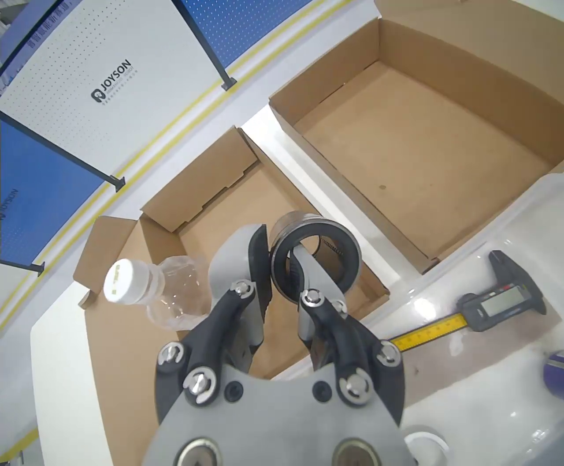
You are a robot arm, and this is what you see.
**what depth is the digital caliper @ 499,306 at
Report lengths in inches.**
about 7.2 inches

**Range to the bearing @ 350,257? Report lengths in inches.**
about 5.2 inches

**From the viewpoint of this shot, is the spot at 395,275 under 5 inches away? Return a boolean.**
false

**I want to know how far the spot at 464,353 is from the camera. Report lengths in inches.**
about 7.7 inches

**Hey, which is nearer the camera, the spot at 409,201 or the spot at 192,141?**
the spot at 409,201

**Out of the spot at 64,243 and the spot at 277,154, which one is the farther away?**
the spot at 64,243

**What is the distance between the camera and the spot at 305,185? Report lengths in inches.**
about 12.7 inches

